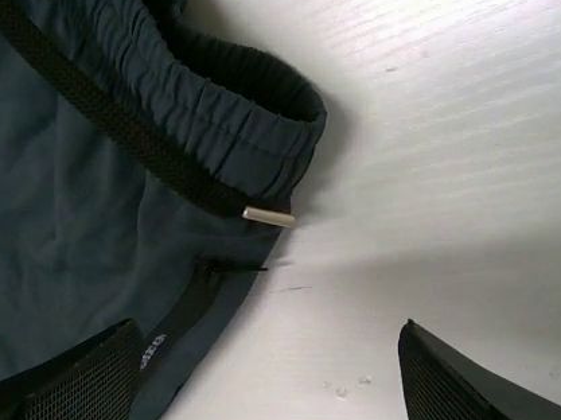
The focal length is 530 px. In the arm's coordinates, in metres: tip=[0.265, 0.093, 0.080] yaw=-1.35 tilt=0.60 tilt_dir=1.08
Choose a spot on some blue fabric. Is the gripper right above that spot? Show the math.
Blue fabric: pixel (16, 234)
Where the gripper would land: (359, 234)
Offset right in the picture ~ -0.199 m
Offset up in the picture ~ -0.040 m
Picture right, in the arm's axes = (cos(yaw), sin(yaw)) = (cos(-1.35), sin(-1.35)) = (0.219, -0.976)
Picture up, in the arm's axes = (-sin(yaw), cos(yaw)) = (0.976, 0.219)
Move = offset right * picture right + offset up * picture up = -0.199 * (0.219, -0.976) + (-0.040) * (0.976, 0.219) = (-0.083, 0.185) m
Goal = tip + move = (0.265, 0.093) + (-0.083, 0.185) = (0.182, 0.278) m
Distance to move = sqrt((-0.083)**2 + 0.185**2) = 0.203 m
Lined up (within 0.02 m)? 0.203 >= 0.02, so no
